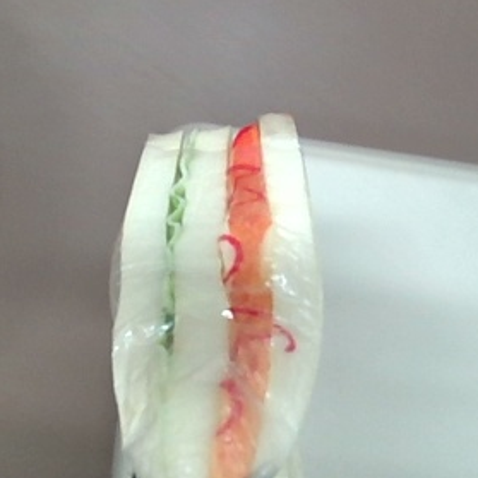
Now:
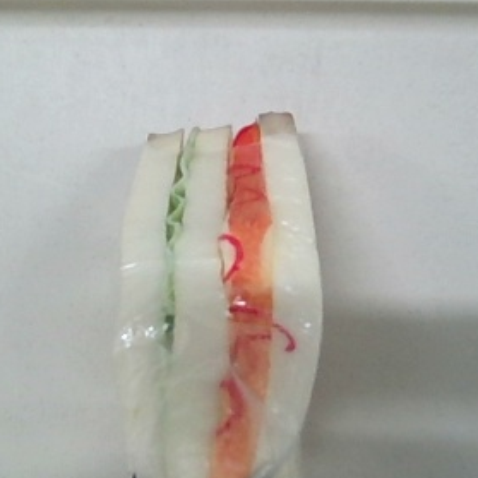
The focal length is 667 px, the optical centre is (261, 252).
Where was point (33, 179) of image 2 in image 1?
[359, 248]
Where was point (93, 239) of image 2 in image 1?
[385, 284]
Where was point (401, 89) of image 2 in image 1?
out of view
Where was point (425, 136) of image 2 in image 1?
out of view
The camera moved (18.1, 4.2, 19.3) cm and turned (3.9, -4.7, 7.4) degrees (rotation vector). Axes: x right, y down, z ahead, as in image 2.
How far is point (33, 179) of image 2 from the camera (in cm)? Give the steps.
In image 1: (359, 248)
Lens distortion: small
With the camera's turn undone = (359, 248) rotated by (-3.9, 4.7, -7.4) degrees = (417, 277)
Disparity in x = 417 - 33 = 384 px
Pixels from centre = 417 - 261 = 156 px
Depth = (focal length * move right - pixels from centre * move ahead) / disparity = (667 * 18.1 - 156 * 19.3) / 384 = (12072.7 - 3010.8) / 384 = 9061.9 / 384 = 23.6 cm
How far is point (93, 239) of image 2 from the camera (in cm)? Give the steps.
In image 1: (385, 284)
Lens distortion: small
With the camera's turn undone = (385, 284) rotated by (-3.9, 4.7, -7.4) degrees = (449, 310)
Disparity in x = 449 - 93 = 356 px
Pixels from centre = 449 - 261 = 188 px
Depth = (focal length * move right - pixels from centre * move ahead) / disparity = (667 * 18.1 - 188 * 19.3) / 356 = (12072.7 - 3628.4) / 356 = 8444.3 / 356 = 23.7 cm
